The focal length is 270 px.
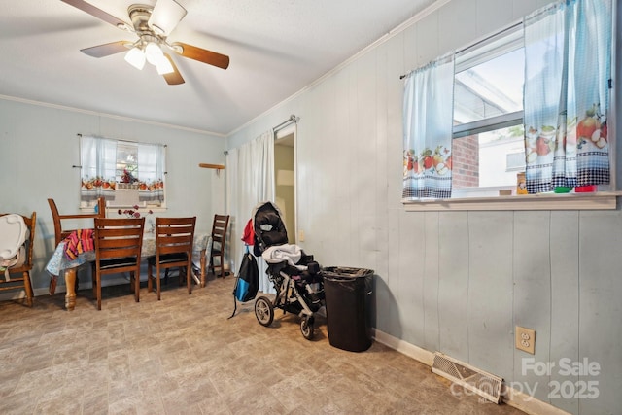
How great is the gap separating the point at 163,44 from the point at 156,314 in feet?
8.39

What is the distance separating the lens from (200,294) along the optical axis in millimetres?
3512

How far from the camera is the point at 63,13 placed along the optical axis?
192 cm

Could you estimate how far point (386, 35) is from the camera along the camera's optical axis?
218 centimetres

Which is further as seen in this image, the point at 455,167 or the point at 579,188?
the point at 455,167

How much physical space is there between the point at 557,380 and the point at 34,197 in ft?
17.9

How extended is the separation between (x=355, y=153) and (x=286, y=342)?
1.75 metres

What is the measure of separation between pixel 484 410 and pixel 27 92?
17.6 feet

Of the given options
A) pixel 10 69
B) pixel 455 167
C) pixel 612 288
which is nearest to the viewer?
pixel 612 288

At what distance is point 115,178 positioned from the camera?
13.5 feet

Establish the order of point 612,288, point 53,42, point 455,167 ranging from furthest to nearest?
point 53,42
point 455,167
point 612,288

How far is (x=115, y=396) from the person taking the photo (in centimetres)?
161

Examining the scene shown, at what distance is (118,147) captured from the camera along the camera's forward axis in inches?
163

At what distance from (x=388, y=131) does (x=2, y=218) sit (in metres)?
4.16

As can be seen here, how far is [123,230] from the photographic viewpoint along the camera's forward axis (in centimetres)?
304

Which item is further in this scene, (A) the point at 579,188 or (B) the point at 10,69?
(B) the point at 10,69

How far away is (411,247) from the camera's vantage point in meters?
2.05

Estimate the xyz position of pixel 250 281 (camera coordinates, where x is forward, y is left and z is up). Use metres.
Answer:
(2.64, 0.59, -0.72)

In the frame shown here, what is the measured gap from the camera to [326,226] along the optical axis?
285 centimetres

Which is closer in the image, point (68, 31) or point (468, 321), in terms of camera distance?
point (468, 321)

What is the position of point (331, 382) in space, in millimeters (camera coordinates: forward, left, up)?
(1730, -134, -1118)

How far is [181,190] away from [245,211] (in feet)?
4.40

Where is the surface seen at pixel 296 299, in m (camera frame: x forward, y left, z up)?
(2.49, 0.13, -0.85)
